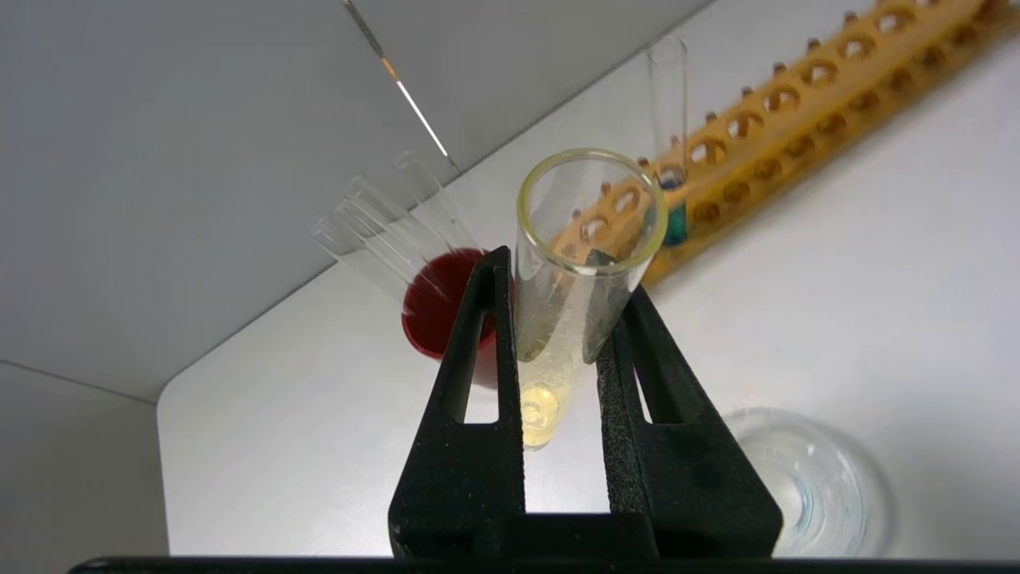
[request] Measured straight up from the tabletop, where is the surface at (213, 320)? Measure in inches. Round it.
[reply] 1 inch
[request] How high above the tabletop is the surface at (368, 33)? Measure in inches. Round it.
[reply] 7 inches
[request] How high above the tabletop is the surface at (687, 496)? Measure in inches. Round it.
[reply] 11 inches
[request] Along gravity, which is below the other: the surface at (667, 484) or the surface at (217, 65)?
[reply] the surface at (217, 65)
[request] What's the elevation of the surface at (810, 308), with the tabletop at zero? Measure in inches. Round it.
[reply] 0 inches
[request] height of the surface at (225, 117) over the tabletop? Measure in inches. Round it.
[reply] 7 inches
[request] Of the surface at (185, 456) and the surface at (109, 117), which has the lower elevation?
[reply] the surface at (185, 456)
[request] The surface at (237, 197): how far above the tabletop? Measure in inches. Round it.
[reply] 5 inches
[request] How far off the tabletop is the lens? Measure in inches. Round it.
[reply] 15 inches
